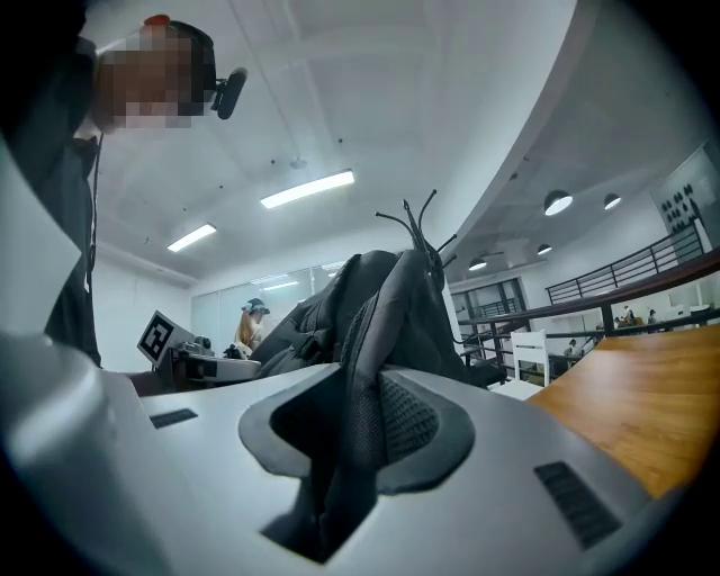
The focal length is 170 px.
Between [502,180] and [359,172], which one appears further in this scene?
[359,172]

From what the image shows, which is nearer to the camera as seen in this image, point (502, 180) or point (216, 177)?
point (502, 180)

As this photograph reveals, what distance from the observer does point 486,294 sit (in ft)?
17.25

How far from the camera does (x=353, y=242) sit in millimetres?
2927

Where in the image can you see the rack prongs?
[420,225]

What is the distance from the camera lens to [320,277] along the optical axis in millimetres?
2851

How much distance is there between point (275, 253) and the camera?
307.7 centimetres

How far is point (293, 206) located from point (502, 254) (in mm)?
5256

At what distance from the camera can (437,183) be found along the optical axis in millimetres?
2165

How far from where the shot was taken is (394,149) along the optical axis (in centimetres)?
215.2

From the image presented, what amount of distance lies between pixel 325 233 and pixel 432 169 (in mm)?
2133

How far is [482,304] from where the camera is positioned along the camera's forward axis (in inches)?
205.75

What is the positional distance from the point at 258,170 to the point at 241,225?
4.118ft

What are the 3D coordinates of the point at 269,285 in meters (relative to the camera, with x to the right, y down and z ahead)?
(-1.694, 0.033, 2.908)

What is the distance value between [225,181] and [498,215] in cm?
550.8

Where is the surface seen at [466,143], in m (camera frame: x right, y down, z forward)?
(1.059, -1.418, 1.270)

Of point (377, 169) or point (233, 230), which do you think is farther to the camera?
point (233, 230)

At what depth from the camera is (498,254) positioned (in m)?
3.92
